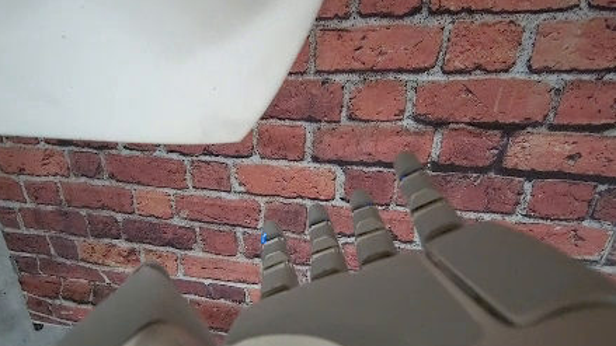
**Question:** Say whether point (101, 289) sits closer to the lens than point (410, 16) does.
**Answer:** no

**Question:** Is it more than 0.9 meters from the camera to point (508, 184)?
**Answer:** no

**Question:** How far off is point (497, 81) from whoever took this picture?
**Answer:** approximately 0.491 meters

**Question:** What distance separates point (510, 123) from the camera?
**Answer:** approximately 0.506 meters

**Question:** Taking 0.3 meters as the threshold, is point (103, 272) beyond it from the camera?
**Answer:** yes

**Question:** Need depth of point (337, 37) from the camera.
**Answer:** approximately 0.495 meters

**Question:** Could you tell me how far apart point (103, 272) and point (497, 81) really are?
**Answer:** approximately 0.895 meters

